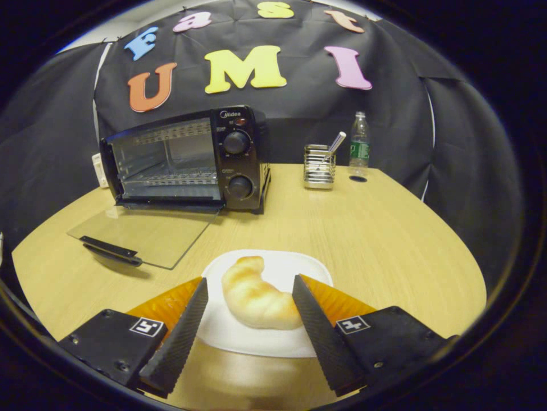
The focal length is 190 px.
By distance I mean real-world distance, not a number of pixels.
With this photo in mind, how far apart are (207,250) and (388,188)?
521mm

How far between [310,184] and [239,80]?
61.3 centimetres

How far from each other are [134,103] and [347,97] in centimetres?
101.5

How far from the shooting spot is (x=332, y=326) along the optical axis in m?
0.070

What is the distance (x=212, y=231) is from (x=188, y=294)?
0.189m

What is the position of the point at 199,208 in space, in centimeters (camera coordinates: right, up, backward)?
(-13.5, -0.5, -31.5)

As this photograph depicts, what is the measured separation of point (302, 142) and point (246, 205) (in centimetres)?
52.3

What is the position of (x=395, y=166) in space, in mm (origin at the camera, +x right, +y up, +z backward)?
(588, 205, -710)

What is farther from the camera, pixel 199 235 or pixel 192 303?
pixel 199 235

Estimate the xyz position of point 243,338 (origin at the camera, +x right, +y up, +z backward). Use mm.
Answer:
(-20, -129, -116)

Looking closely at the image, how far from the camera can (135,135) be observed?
241mm

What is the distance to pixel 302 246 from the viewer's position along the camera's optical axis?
0.832ft

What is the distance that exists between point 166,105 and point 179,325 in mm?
935

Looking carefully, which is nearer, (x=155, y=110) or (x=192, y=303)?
(x=192, y=303)

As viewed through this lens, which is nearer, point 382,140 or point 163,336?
point 163,336

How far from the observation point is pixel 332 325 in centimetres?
7.3

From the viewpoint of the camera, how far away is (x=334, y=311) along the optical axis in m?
0.088

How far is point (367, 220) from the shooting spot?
0.316 metres

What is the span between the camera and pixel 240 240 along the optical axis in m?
0.268

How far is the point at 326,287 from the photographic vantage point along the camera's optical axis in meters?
0.119

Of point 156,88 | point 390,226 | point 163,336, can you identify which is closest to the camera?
point 163,336

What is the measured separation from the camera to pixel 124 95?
0.538 meters

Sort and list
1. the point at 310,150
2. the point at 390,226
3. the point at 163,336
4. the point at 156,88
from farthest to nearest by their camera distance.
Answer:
the point at 156,88 > the point at 310,150 > the point at 390,226 > the point at 163,336
